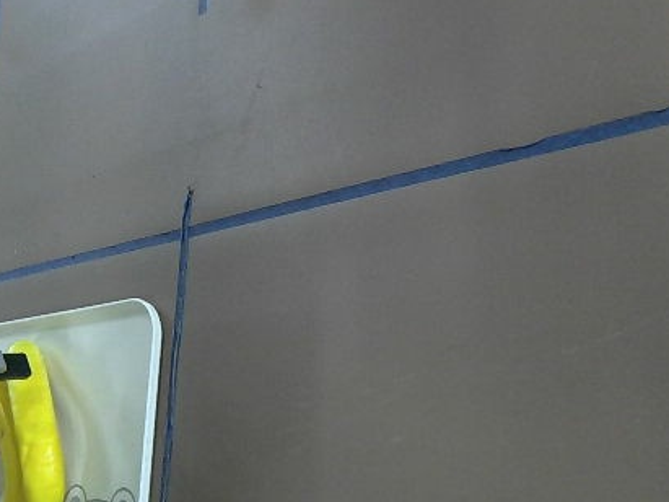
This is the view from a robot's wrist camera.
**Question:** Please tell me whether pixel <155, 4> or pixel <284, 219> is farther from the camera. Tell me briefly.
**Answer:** Measured from the camera, the farther of pixel <155, 4> and pixel <284, 219> is pixel <155, 4>.

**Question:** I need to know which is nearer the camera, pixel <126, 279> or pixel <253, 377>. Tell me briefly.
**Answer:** Between pixel <126, 279> and pixel <253, 377>, the one more in the foreground is pixel <253, 377>.

